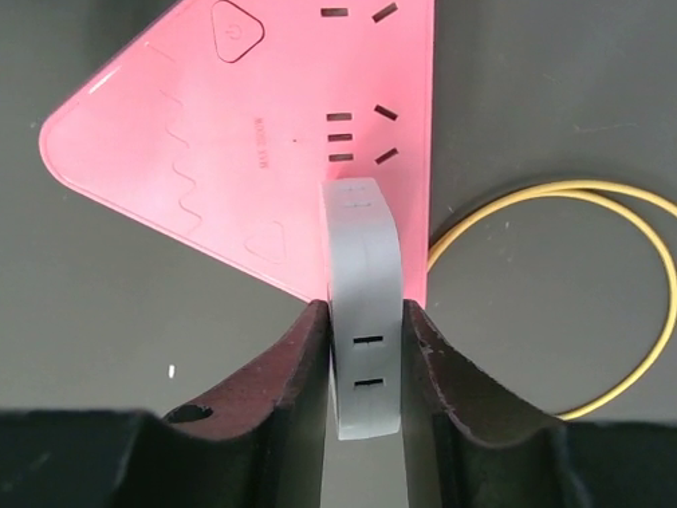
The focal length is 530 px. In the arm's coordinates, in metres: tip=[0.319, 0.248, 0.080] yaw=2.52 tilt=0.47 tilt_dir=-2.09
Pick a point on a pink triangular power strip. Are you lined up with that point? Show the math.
Pink triangular power strip: pixel (258, 87)
Going straight down, the gripper lands at: (366, 310)
Offset right in the image ≈ -0.034 m
Offset up in the image ≈ 0.057 m
Image right, in the arm's axes = (cos(yaw), sin(yaw)) = (cos(2.52), sin(2.52)) = (-0.813, 0.582)
Image up, in the arm's axes = (-sin(yaw), cos(yaw)) = (-0.582, -0.813)
Move = offset right · image right + offset up · image up = -0.034 · (-0.813, 0.582) + 0.057 · (-0.582, -0.813) = (-0.006, -0.066) m
Target = tip + move = (0.319, 0.248) + (-0.006, -0.066) = (0.313, 0.182) m
Distance to move = √((-0.006)² + (-0.066)²) = 0.066 m
Lined up (within 0.02 m)? 0.066 ≥ 0.02, so no
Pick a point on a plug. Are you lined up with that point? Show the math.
Plug: pixel (358, 233)
Going straight down, the gripper lands at: (366, 310)
Offset right in the image ≈ -0.001 m
Offset up in the image ≈ 0.029 m
Image right, in the arm's axes = (cos(yaw), sin(yaw)) = (cos(2.52), sin(2.52)) = (-0.813, 0.582)
Image up, in the arm's axes = (-sin(yaw), cos(yaw)) = (-0.582, -0.813)
Move = offset right · image right + offset up · image up = -0.001 · (-0.813, 0.582) + 0.029 · (-0.582, -0.813) = (-0.016, -0.024) m
Target = tip + move = (0.319, 0.248) + (-0.016, -0.024) = (0.303, 0.224) m
Distance to move = √((-0.016)² + (-0.024)²) = 0.029 m
Lined up (within 0.02 m)? 0.029 ≥ 0.02, so no
